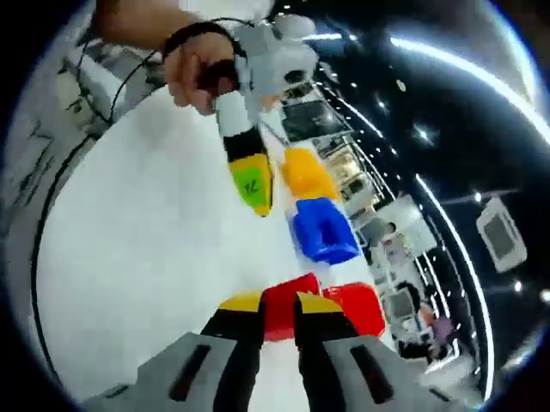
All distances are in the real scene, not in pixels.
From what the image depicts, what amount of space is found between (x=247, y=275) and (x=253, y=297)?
2.31 inches

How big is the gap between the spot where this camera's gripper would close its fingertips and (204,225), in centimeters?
8.3

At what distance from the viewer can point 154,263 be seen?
0.285ft

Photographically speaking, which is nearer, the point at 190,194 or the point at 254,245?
the point at 190,194

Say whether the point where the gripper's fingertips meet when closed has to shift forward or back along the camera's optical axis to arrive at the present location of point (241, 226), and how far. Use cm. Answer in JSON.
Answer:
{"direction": "forward", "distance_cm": 5.4}

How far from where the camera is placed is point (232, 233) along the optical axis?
165 millimetres

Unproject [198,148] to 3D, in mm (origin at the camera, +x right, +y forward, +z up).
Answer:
(-87, 175, 64)

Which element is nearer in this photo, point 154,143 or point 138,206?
point 138,206

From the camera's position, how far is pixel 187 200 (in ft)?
0.436

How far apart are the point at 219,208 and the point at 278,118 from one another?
0.561 metres

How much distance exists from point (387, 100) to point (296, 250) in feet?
12.762

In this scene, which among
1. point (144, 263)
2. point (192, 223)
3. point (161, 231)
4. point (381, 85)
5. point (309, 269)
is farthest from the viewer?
point (381, 85)

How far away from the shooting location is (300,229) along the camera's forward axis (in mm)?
302

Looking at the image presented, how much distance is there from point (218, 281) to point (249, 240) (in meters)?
0.064

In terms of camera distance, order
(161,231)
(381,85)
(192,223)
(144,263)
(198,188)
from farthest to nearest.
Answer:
(381,85), (198,188), (192,223), (161,231), (144,263)

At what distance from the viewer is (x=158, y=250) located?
0.093 metres

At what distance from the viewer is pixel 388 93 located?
2492mm

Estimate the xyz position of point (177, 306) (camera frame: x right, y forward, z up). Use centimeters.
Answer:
(-6.1, 8.5, -6.1)

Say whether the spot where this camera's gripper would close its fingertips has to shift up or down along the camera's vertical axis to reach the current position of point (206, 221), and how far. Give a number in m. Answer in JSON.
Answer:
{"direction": "up", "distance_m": 0.044}

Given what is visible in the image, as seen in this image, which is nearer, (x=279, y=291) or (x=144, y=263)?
(x=144, y=263)

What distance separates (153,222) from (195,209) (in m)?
0.043

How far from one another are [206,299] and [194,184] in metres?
0.096

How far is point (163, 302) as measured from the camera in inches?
3.12

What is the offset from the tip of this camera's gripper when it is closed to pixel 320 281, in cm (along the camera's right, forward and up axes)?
(6.3, 16.7, -7.5)

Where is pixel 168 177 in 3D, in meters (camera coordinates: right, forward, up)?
(-0.088, 0.123, 0.024)

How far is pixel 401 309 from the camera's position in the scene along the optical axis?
1722mm

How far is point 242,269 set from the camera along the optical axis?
6.01 inches
